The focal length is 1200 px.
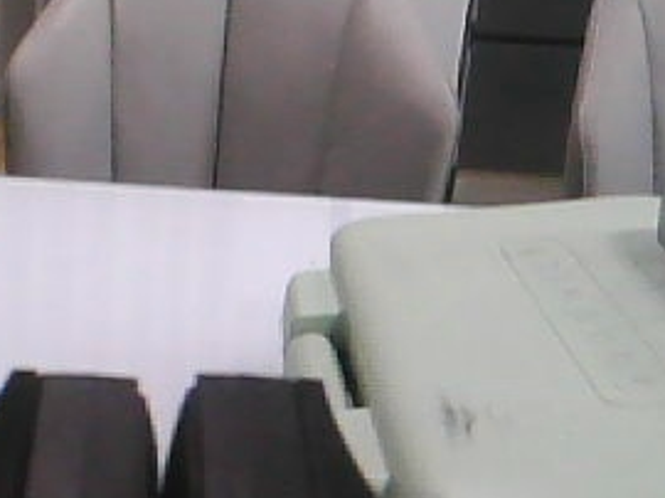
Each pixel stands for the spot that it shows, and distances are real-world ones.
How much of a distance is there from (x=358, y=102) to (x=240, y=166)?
0.160 m

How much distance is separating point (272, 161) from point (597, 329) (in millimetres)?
967

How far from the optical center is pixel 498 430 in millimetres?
387

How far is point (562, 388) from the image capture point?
408 mm

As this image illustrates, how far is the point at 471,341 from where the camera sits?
0.441m

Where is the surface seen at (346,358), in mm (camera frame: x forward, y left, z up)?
(481, -5, -43)

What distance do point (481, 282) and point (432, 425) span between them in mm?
110

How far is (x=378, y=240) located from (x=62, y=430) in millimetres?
436

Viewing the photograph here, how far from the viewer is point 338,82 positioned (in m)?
1.362

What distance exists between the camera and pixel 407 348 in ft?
1.443

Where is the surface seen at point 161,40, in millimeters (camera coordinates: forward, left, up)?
(1331, 190, 233)

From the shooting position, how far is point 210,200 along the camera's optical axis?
919 millimetres

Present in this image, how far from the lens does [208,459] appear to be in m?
0.099

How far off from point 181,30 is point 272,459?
4.186ft

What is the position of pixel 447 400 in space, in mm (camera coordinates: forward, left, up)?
(403, -36, -49)

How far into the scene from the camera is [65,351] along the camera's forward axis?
0.647 metres

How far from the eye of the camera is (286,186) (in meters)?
1.392
